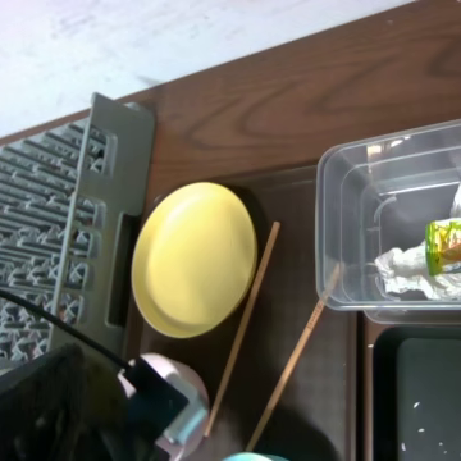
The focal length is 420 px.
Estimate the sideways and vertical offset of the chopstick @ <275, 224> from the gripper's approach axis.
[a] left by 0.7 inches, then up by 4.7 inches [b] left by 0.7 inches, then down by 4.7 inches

b

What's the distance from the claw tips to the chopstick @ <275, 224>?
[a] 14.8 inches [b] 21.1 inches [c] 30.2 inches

a

